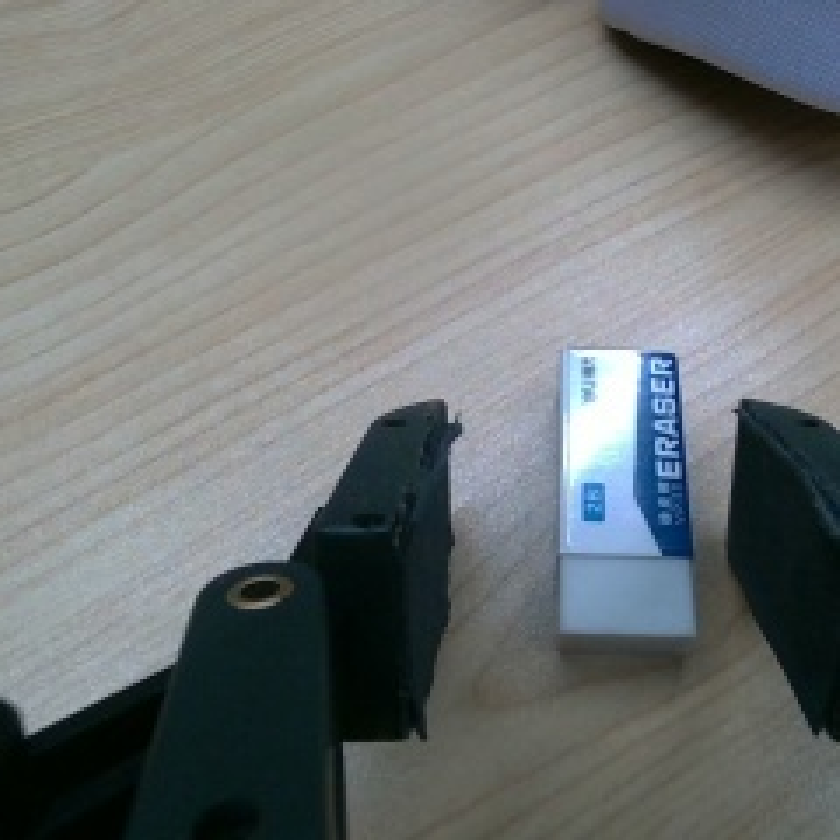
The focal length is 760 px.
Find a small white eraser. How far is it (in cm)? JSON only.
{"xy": [628, 610], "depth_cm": 9.7}
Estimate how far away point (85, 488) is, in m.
0.116
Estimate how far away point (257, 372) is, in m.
0.127
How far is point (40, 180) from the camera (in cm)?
15.1
